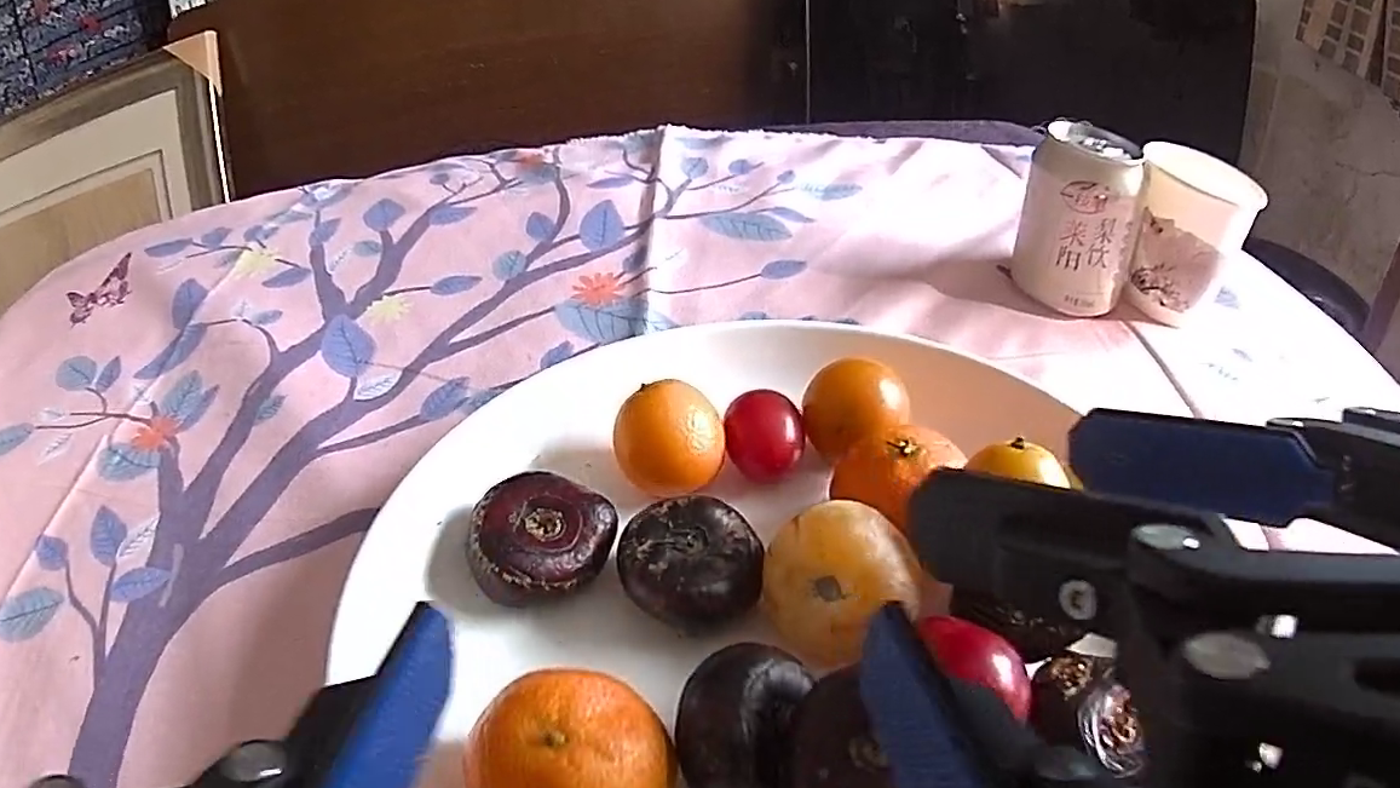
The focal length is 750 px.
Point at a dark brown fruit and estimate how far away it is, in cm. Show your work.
Position in the image: (542, 530)
Endpoints: (506, 606), (566, 479)
Apparent size = sqrt((566 - 506)^2 + (606 - 479)^2) = 140 px
True size: about 4.2 cm
Distance from the camera = focal length * true size / apparent size = 750 * 4.2 / 140 = 22.5 cm
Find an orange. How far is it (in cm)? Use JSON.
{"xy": [569, 760], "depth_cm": 13.8}
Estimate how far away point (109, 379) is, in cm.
32.5
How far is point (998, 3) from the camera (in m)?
0.921
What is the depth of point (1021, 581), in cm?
9.4
